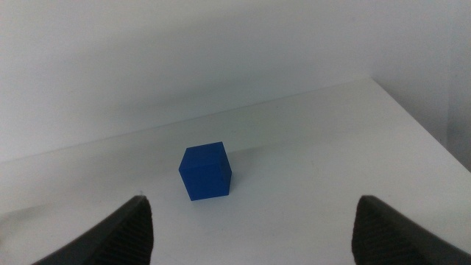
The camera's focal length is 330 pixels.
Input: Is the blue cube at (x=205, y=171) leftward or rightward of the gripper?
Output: Left.
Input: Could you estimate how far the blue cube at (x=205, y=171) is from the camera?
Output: Roughly 39.9 cm.
